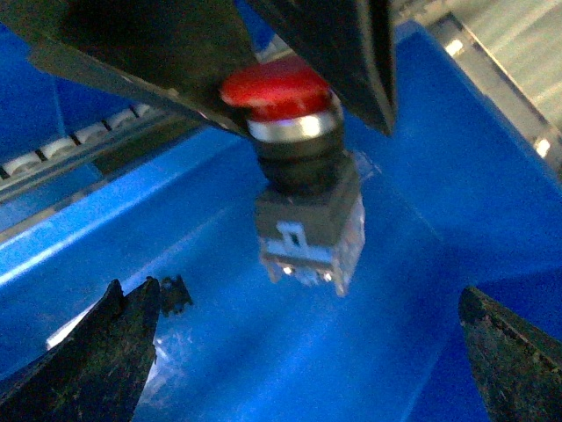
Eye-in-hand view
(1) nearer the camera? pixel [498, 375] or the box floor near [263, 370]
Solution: pixel [498, 375]
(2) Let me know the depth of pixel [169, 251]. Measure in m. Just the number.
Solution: 0.345
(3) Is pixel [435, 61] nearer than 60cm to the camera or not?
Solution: Yes.
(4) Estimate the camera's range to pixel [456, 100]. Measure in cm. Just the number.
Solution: 38.7
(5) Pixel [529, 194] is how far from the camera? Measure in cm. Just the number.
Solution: 39.2
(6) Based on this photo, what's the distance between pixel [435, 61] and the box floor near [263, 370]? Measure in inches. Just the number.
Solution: 14.7
